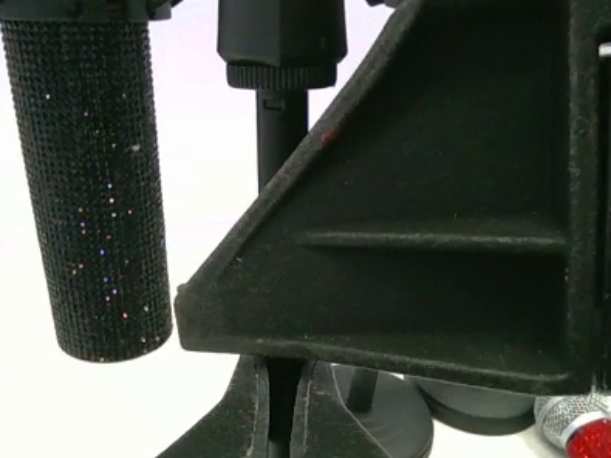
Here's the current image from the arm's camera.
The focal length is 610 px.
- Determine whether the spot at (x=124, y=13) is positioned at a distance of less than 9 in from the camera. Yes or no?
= Yes
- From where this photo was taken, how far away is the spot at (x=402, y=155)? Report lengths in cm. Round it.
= 10
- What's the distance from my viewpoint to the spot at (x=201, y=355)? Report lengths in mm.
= 482
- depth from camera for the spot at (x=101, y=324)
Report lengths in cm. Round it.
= 18
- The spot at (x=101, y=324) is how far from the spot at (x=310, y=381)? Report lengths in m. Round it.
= 0.09
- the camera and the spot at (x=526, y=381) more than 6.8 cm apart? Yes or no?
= Yes
